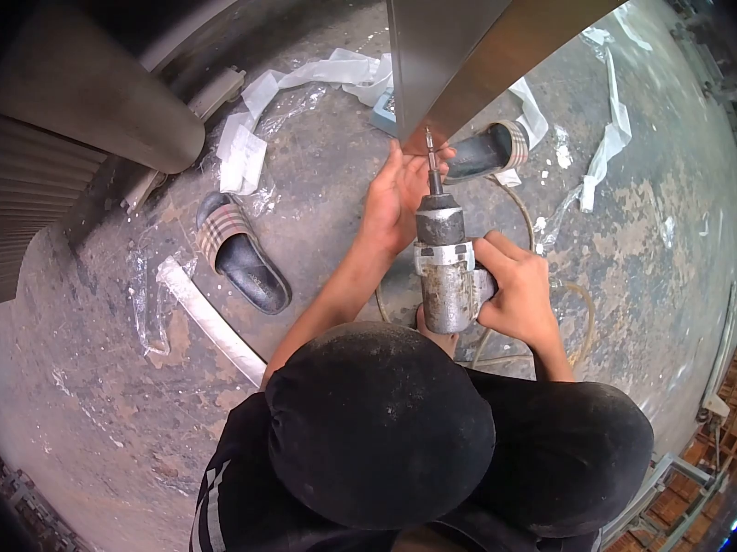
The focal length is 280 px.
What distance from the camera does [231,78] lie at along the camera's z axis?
389 millimetres

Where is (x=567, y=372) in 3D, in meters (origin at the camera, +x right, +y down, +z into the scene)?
(0.247, 0.121, 0.275)

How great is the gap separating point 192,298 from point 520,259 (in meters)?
0.568

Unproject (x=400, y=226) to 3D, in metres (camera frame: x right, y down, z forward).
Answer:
(0.035, -0.056, 0.313)

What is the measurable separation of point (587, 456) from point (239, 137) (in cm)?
60.6

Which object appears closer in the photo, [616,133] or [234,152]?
[234,152]

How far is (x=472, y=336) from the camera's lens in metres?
0.586

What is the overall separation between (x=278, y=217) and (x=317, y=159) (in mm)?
134

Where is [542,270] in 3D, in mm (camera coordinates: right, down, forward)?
(175, -6, 249)

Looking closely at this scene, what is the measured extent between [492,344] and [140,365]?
2.811 ft

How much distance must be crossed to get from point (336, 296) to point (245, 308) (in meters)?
0.293

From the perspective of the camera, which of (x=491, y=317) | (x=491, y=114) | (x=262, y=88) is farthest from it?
(x=491, y=114)

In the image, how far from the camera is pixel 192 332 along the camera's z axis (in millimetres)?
520

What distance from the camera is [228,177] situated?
0.456 metres

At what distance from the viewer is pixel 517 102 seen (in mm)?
542

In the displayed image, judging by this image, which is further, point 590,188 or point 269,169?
point 590,188

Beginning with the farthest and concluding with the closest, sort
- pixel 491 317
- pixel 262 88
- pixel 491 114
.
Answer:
pixel 491 114 → pixel 262 88 → pixel 491 317

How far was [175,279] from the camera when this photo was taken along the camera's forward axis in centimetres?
48.7

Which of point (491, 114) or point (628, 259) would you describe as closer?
point (491, 114)

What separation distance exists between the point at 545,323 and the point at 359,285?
21.1 cm

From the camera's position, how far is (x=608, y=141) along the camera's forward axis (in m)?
0.569

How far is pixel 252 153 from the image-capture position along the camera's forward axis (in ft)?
1.467

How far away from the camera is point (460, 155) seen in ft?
1.638
